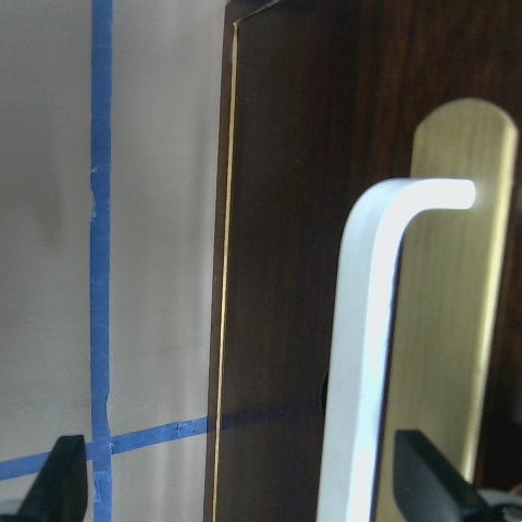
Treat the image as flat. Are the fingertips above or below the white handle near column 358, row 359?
In the image, the fingertips are below the white handle near column 358, row 359.
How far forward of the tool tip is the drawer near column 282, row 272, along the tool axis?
68 millimeters from the fingertips.
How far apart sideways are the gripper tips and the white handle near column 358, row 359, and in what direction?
My estimate is 30 millimeters right.
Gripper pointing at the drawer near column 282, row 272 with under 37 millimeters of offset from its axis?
no
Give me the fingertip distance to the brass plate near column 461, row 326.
The gap is 75 millimeters.
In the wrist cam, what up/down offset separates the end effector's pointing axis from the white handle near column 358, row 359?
Target offset 35 millimeters up.
